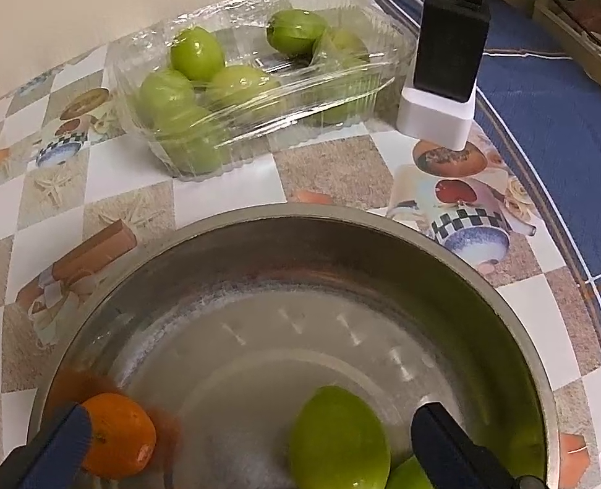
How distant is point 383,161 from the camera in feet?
0.756

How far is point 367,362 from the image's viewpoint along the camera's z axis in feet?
0.552

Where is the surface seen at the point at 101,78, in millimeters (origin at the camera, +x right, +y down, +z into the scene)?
(-186, -171, 311)

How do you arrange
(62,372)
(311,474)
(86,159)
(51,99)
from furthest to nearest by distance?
(51,99) → (86,159) → (62,372) → (311,474)

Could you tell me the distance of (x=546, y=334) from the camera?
16.7 centimetres

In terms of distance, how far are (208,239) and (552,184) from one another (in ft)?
0.740

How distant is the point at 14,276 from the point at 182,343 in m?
0.144

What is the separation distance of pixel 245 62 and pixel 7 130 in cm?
25.6

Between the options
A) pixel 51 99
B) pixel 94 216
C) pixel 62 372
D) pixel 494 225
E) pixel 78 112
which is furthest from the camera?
pixel 51 99

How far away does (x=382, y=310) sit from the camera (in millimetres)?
177

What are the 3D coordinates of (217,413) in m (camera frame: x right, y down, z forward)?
(-0.037, 0.078, 0.160)

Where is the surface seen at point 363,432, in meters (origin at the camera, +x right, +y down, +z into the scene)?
(0.025, 0.067, 0.124)

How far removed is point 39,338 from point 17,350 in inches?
0.81

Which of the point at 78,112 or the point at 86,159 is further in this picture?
the point at 78,112

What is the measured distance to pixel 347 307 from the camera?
180mm

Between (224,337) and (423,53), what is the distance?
0.194m

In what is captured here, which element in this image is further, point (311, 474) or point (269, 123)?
point (269, 123)

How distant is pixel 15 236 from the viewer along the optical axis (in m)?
0.224

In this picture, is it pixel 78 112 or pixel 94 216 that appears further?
pixel 78 112

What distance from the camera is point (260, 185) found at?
0.741 feet

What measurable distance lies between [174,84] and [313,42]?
0.372 feet

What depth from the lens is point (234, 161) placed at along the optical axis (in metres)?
0.231

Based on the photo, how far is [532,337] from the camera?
168 mm
